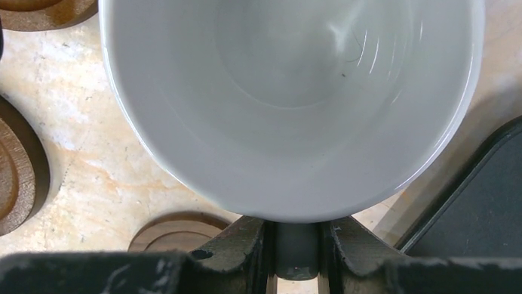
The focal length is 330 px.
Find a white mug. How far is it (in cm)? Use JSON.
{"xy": [293, 66], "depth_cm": 13.9}
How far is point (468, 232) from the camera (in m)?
0.214
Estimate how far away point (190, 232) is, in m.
0.209
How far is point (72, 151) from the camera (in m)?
0.194
